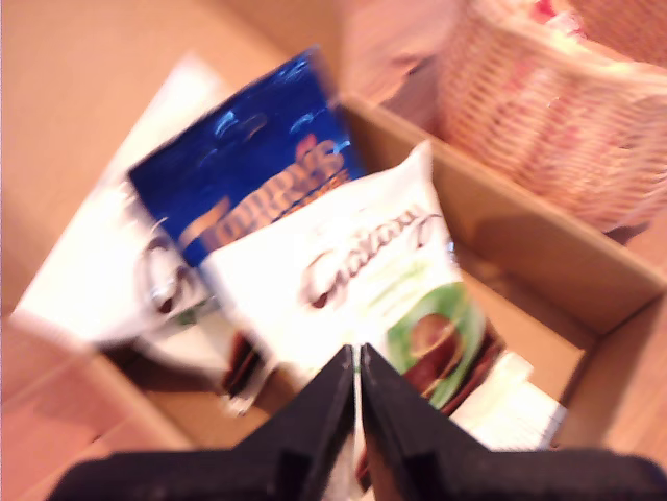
<question>Work out how far the dark blue bag located at (245, 168) is from the camera's viewpoint.</question>
<answer>Along the camera's viewing axis, the dark blue bag located at (245, 168) is 8.2 inches out.</answer>
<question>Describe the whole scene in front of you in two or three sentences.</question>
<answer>An open cardboard box on a wooden surface holds several bags, including a white one labelled Galaxy and a dark blue one behind it. A woven wicker basket stands beside the box at the upper right. The dark gripper fingers reach in from the bottom of the view.</answer>
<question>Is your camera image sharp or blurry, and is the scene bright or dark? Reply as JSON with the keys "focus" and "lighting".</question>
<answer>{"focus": "blurry", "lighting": "bright"}</answer>
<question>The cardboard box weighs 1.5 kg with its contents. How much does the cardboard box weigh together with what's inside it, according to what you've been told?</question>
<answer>The cardboard box weighs 1.5 kg with its contents.</answer>
<question>What distance is there between point (412, 259) and the dark blue bag located at (245, 168)?</question>
<answer>Measured point to point, point (412, 259) and the dark blue bag located at (245, 168) are 3.4 inches apart.</answer>
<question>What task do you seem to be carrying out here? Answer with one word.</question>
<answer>Packing</answer>
<question>What is the distance between the camera and point (264, 259)?</question>
<answer>The camera is separated from point (264, 259) by 8.0 inches.</answer>
